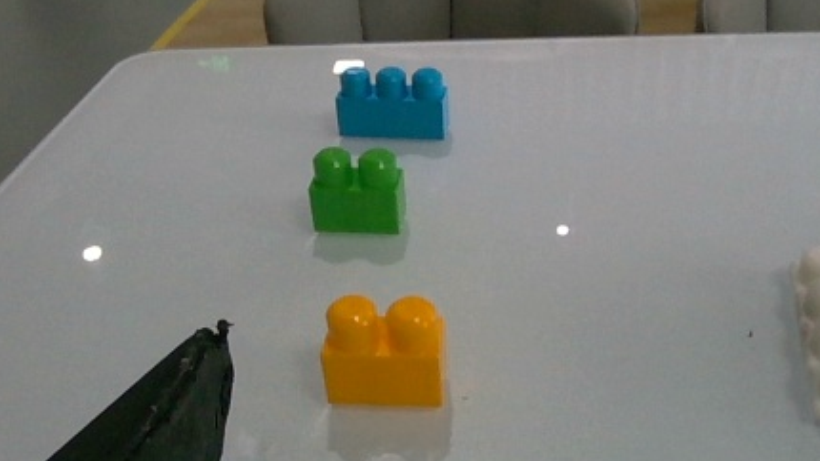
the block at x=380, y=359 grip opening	0.064 m
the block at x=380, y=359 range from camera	0.402 m
